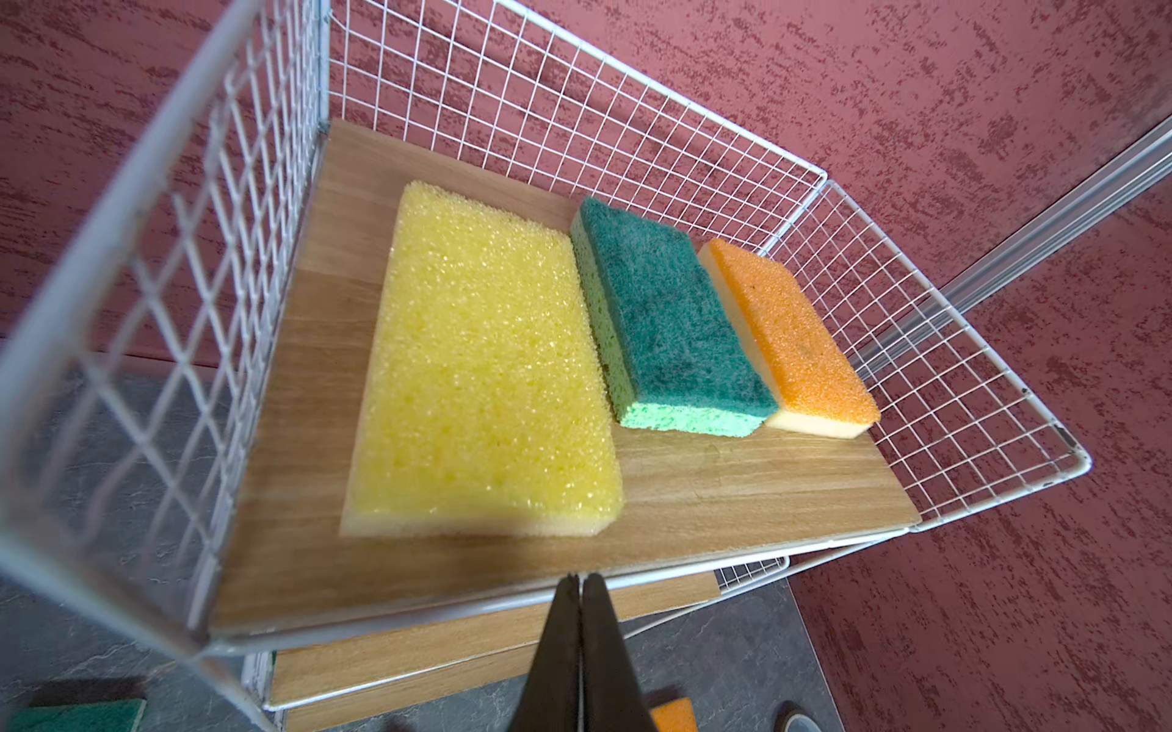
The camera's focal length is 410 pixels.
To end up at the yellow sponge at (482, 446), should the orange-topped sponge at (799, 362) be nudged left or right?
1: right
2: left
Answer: 2
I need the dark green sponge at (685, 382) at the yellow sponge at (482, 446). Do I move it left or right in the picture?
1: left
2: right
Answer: 1
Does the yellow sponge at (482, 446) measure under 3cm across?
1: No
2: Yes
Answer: 1
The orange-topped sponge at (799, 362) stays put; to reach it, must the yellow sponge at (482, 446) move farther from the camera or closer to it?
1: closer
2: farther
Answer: 2
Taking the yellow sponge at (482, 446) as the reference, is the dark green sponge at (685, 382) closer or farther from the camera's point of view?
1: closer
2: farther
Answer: 2
